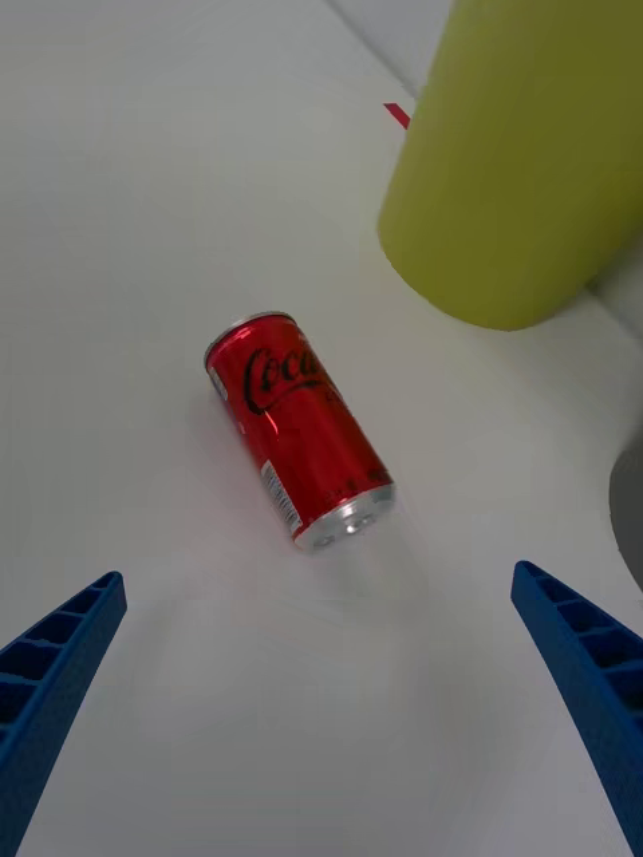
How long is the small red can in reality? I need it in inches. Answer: 4.4 in
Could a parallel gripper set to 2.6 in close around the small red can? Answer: Yep
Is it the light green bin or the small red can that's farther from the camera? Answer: The light green bin
